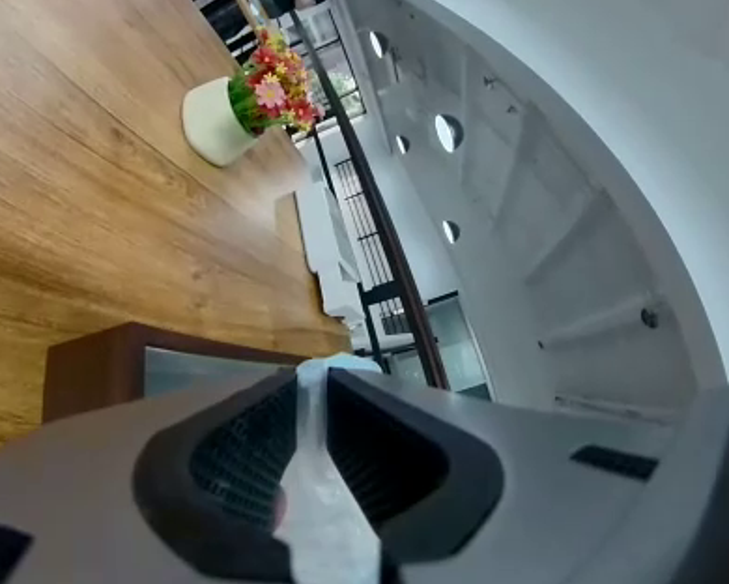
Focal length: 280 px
1. Which object lies further away from the lens, the point at (156, 335) or the point at (189, 283)?
point at (189, 283)
2. the depth at the point at (543, 60)? Report lengths in cm. Leave out the unit.
125.3
3. how far away is the point at (324, 253) from the camera in this shot
Report lengths in cm. Leave out the unit.
65.2
